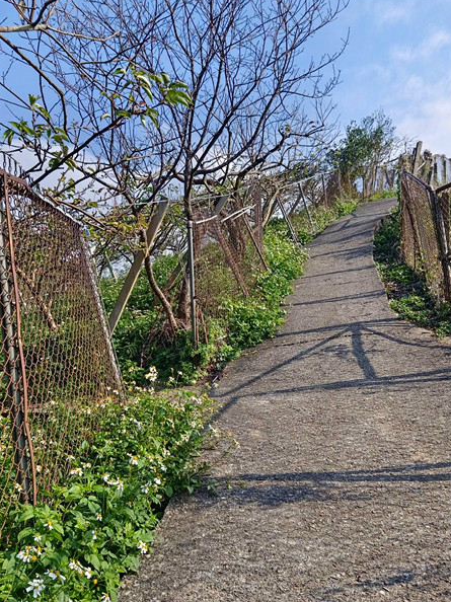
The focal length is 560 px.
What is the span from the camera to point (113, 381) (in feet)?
15.2

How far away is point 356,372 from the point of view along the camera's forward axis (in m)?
5.35

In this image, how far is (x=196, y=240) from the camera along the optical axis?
6812 mm

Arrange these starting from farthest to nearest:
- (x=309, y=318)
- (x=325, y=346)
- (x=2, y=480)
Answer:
(x=309, y=318)
(x=325, y=346)
(x=2, y=480)

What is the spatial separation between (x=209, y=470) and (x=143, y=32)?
17.0ft

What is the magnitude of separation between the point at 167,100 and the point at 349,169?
20898mm

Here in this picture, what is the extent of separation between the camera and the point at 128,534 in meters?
2.85

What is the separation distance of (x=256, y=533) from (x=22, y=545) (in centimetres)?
121

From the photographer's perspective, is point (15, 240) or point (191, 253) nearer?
point (15, 240)

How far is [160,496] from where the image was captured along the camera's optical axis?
340 centimetres

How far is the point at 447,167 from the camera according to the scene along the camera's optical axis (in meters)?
14.7

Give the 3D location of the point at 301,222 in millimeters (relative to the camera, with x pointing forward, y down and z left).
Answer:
(16456, -2332, -2255)

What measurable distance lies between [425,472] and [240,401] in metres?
1.99

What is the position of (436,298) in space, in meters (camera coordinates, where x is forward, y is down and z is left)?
(7.30, -0.04, -2.78)

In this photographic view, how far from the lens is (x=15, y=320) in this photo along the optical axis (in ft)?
9.36

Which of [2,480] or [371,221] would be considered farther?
[371,221]

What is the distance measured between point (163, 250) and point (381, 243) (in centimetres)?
546

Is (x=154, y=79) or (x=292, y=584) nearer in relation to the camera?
(x=292, y=584)

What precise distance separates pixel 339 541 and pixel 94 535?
124 cm

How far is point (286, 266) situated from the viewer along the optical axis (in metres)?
10.5

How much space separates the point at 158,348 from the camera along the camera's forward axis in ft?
22.7

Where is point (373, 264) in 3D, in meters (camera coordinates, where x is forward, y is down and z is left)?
(10.50, -0.70, -2.81)

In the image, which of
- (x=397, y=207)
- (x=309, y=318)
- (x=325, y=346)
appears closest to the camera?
(x=325, y=346)
